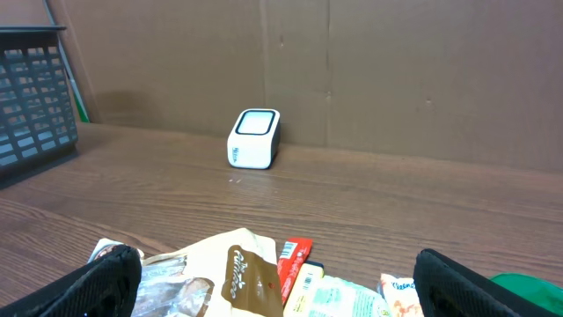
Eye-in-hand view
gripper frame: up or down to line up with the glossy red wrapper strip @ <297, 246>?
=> down
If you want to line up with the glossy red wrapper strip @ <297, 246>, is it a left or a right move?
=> right
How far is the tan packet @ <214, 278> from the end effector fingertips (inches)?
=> approx. 7.9 inches
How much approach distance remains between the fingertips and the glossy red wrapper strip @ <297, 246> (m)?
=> approx. 0.202 meters
